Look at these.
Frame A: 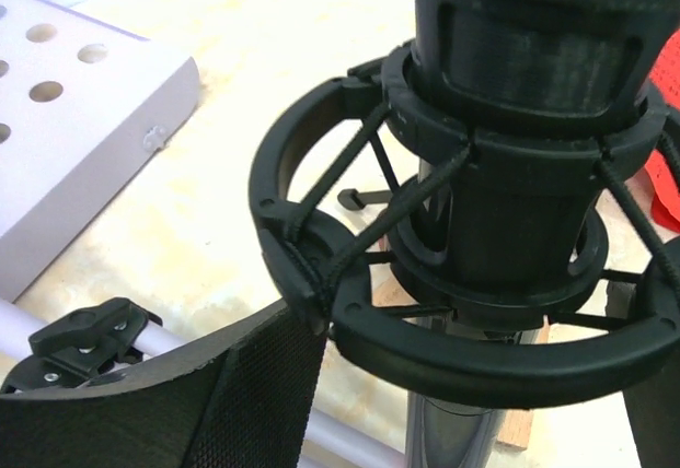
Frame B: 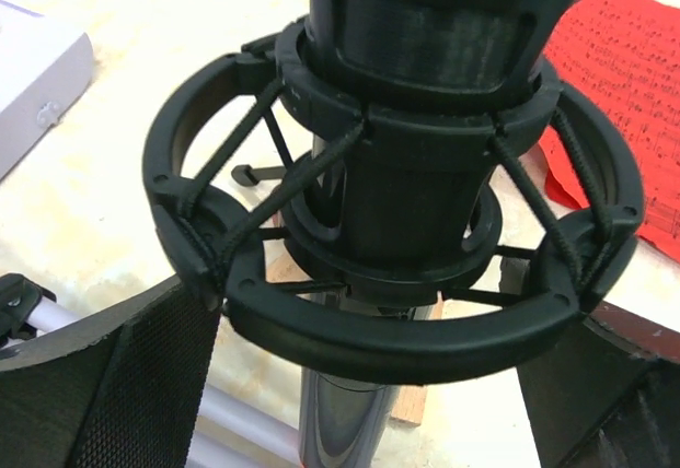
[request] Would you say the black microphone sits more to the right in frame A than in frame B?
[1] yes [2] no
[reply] [1] yes
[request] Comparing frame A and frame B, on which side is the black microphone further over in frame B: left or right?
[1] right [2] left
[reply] [2] left
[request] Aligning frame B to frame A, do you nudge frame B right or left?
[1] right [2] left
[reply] [1] right
